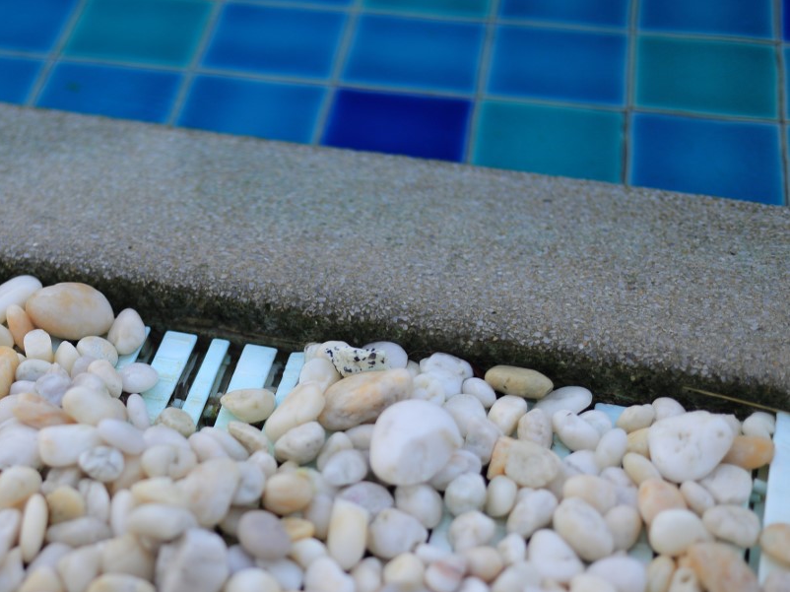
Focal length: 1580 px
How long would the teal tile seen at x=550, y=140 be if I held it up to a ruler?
It measures roughly 10.1 cm.
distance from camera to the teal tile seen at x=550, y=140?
About 108.3 cm.
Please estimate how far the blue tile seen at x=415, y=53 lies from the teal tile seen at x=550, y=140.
13.6 cm
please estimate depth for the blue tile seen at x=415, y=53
Roughly 115.9 cm from the viewpoint.
